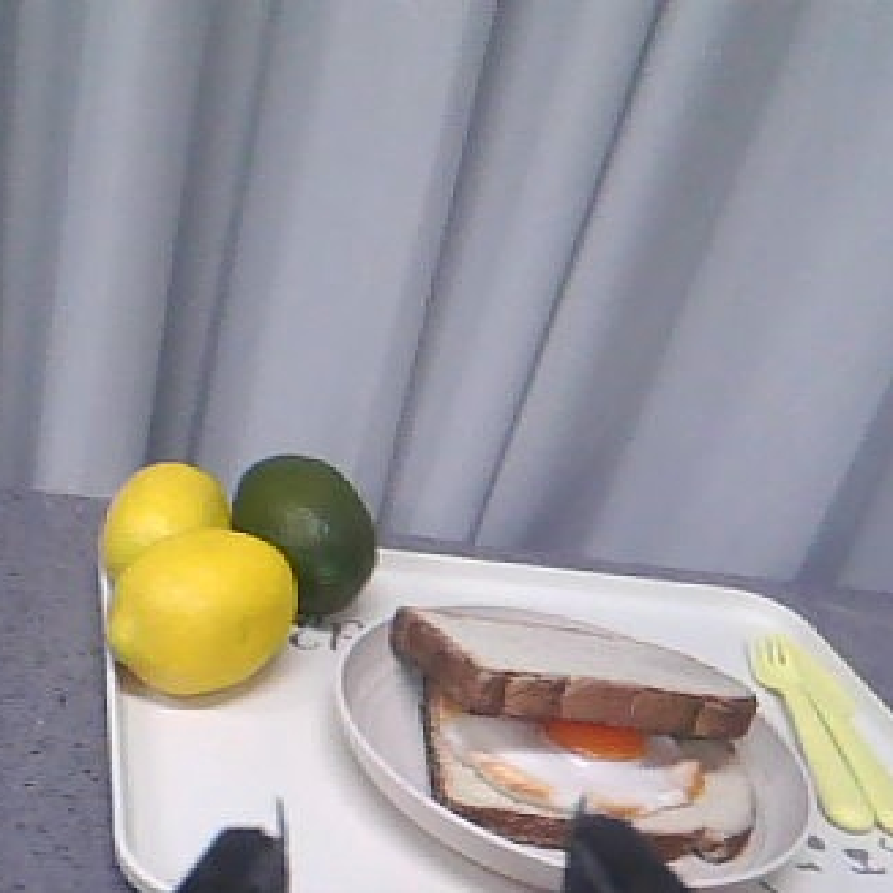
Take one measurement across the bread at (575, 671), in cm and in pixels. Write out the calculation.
True size ~ 14.9 cm
Edge pixels: (394, 651), (752, 691)
Size in pixels = sqrt((752 - 394)**2 + (691 - 651)**2) = 360 px
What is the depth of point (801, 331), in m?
0.765
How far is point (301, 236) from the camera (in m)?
0.658
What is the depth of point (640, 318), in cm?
74.1
